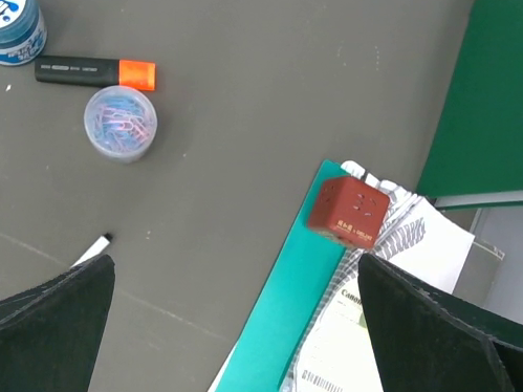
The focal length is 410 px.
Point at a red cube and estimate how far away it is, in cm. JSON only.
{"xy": [348, 212], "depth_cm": 39.1}
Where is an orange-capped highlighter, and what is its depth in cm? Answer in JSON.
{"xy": [90, 71], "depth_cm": 37.3}
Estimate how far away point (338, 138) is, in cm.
45.9
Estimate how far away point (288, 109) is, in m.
0.44
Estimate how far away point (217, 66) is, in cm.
42.4
